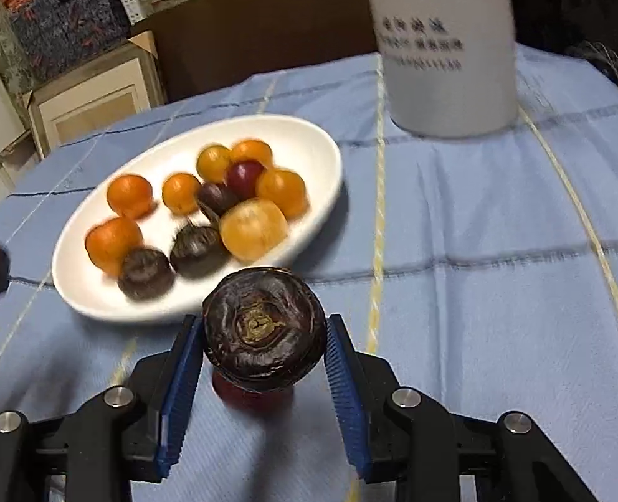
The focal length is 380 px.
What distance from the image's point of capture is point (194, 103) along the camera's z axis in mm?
557

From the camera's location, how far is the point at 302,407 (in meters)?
0.186

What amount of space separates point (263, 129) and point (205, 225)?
0.149 meters

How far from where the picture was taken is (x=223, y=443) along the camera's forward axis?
178 millimetres

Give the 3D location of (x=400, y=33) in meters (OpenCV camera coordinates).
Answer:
(0.083, -0.182, 0.284)

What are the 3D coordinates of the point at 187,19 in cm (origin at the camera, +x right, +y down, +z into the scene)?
(-35.5, -70.8, 97.5)

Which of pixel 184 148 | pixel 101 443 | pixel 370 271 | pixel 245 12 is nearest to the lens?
pixel 101 443

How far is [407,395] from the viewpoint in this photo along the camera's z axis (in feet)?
0.266

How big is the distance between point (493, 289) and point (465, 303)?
0.021 m

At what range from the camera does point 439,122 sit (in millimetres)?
321

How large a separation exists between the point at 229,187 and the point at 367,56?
375mm

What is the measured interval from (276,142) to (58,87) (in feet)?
4.125

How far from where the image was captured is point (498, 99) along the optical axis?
0.975ft

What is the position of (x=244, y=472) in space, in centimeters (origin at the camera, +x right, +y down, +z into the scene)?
(-2.9, 11.0, 16.5)

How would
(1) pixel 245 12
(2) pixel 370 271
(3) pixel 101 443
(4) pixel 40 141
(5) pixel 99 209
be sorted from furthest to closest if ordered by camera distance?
1. (4) pixel 40 141
2. (1) pixel 245 12
3. (5) pixel 99 209
4. (2) pixel 370 271
5. (3) pixel 101 443

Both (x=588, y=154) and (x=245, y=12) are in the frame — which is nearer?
(x=588, y=154)

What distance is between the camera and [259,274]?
4.86 inches

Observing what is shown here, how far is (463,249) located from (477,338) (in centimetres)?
6.6

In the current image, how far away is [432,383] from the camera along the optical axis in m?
0.178

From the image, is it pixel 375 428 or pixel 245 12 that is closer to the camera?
pixel 375 428

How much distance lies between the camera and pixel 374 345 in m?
0.204

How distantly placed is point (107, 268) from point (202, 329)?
0.190m

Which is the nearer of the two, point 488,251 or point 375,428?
point 375,428
